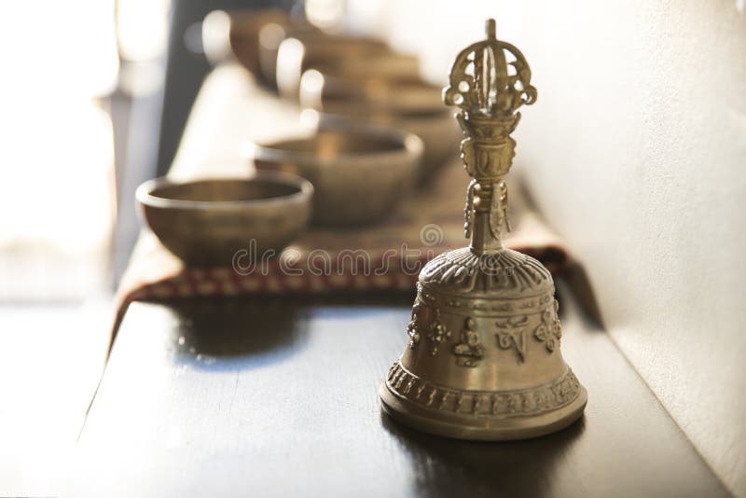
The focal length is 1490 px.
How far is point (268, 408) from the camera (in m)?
0.67
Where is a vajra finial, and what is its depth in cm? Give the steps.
Location: (488, 129)
Endpoints: (482, 252), (491, 19)
Span in pixels = sqrt((491 - 482)**2 + (252 - 19)**2) = 233 px
Real span ~ 9.9 cm
Depth = focal length * real span / span in pixels = 1490 * 9.9 / 233 = 63.3 cm
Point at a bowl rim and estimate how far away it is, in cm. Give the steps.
Location: (217, 205)
Endpoints: (135, 196), (312, 188)
Span in pixels = sqrt((312 - 135)**2 + (196 - 188)**2) = 177 px
Real span ~ 10.7 cm
Depth = focal length * real span / span in pixels = 1490 * 10.7 / 177 = 90.1 cm
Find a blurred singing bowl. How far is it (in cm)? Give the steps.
Location: (227, 214)
Endpoints: (145, 220), (310, 209)
Span in pixels = sqrt((310 - 145)**2 + (220 - 209)**2) = 165 px
Real span ~ 9.6 cm
Depth = focal length * real span / span in pixels = 1490 * 9.6 / 165 = 86.7 cm
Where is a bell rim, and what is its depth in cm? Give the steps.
Location: (481, 425)
Endpoints: (384, 412), (574, 421)
Span in pixels = sqrt((574 - 384)**2 + (421 - 412)**2) = 190 px
Real span ~ 8.1 cm
Depth = focal length * real span / span in pixels = 1490 * 8.1 / 190 = 63.5 cm
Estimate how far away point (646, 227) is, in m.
0.70
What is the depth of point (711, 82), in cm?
60.9
